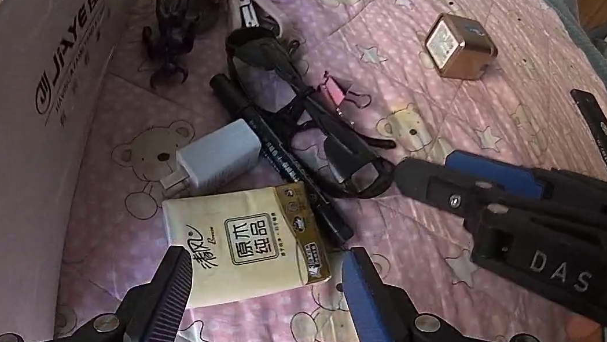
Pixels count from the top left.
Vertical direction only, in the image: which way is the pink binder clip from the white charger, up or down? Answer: Up.
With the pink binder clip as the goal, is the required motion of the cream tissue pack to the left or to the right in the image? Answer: Right.
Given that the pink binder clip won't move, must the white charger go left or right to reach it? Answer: Right.
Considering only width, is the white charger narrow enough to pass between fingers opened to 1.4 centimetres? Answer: No.
